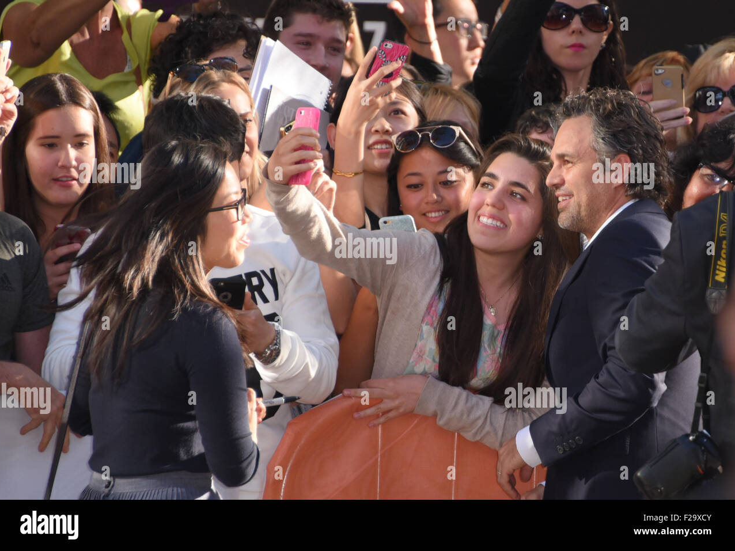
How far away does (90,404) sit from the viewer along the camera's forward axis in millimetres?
2188

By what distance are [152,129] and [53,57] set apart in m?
1.25

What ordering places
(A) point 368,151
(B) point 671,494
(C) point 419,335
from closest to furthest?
(B) point 671,494
(C) point 419,335
(A) point 368,151

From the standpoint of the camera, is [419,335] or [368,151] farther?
[368,151]

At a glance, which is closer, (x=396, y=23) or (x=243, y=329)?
(x=243, y=329)

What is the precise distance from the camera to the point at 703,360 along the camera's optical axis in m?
2.02

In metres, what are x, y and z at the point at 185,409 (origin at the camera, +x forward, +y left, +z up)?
(2.14, 0.45, -0.33)

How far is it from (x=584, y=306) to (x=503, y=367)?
483 millimetres

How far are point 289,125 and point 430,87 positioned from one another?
1.21 metres

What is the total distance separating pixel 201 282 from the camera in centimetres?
220

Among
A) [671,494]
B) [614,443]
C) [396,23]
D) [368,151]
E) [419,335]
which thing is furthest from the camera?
[396,23]

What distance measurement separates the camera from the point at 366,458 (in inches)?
116

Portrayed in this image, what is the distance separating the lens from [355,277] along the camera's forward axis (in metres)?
2.96

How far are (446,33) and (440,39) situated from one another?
6cm

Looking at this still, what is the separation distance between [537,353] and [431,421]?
1.42 ft

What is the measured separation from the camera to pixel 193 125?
295 cm

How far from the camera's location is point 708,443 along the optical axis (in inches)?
79.5

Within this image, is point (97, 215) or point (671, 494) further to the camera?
point (97, 215)

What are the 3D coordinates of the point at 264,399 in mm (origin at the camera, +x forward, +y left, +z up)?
(2835, 339, -408)

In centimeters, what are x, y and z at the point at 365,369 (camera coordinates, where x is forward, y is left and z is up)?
(315, 1, -34)

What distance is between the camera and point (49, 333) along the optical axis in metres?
2.88

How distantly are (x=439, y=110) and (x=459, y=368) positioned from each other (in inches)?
59.2

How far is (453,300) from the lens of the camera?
3.04m
